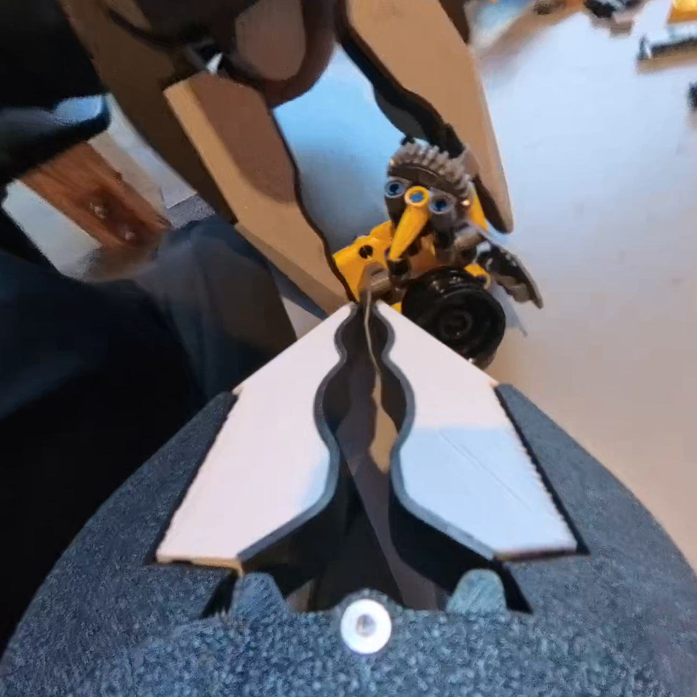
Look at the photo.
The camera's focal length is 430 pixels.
d(the surface at <275, 172>, the surface at <265, 393>):
3 inches
the surface at <265, 393> distance from viewpoint:
4 inches
the surface at <554, 415> depth estimate:
6 inches
distance from camera to the surface at <651, 347>:
6 inches
range the surface at <188, 117> to the surface at <651, 347>:
7 inches
the surface at <188, 117>/the surface at <449, 527> closer to camera:
the surface at <449, 527>
distance camera to the surface at <275, 172>:
5 inches
